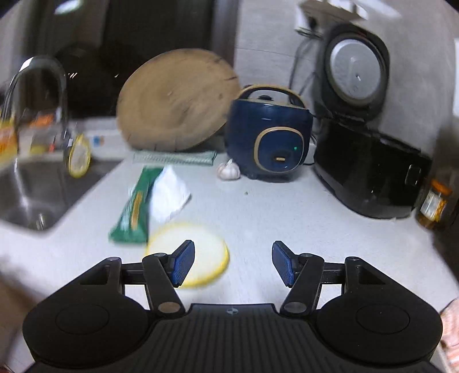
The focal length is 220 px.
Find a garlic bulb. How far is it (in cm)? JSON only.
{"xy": [227, 171], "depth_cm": 49.2}
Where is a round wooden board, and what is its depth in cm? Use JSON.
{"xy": [175, 100], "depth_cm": 57.3}
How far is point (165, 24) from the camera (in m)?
0.568
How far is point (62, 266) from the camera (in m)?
0.218
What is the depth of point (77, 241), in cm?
26.9
